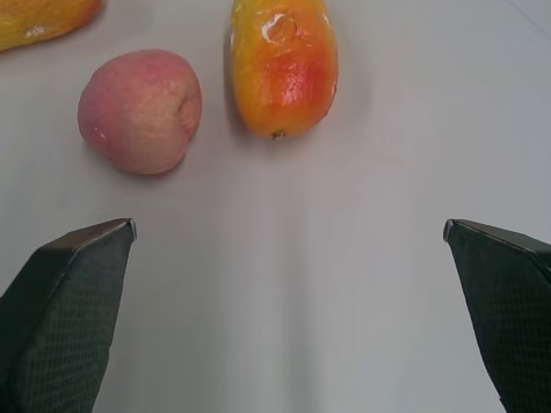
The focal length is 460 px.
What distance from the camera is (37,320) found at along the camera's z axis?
0.196ft

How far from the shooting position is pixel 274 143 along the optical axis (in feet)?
0.868

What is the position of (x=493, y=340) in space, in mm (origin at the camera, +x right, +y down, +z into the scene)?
(39, 24, 84)

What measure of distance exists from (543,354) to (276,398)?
158 millimetres

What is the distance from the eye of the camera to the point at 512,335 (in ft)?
0.256

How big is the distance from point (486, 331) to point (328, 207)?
0.166m

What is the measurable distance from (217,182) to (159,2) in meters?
0.143

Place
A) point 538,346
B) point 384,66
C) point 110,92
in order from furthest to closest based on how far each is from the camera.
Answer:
point 384,66 → point 110,92 → point 538,346

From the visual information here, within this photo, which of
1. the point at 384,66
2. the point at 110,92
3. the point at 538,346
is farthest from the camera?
the point at 384,66

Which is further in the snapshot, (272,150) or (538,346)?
(272,150)

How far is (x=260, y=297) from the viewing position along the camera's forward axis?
0.747ft

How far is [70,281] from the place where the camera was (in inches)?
2.70

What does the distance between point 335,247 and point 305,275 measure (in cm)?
2.2

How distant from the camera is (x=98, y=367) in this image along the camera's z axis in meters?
0.079

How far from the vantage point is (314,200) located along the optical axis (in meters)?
0.252

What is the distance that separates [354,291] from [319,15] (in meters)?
0.150

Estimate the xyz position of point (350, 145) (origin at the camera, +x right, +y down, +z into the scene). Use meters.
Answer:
(0.044, -0.036, 0.267)

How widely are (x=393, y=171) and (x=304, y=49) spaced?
0.085m

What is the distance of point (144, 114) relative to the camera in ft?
0.709

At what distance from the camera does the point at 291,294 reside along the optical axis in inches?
9.03

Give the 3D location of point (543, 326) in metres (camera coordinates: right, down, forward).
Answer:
(0.040, 0.018, 0.070)

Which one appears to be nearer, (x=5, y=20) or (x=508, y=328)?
(x=508, y=328)

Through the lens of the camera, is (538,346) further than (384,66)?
No
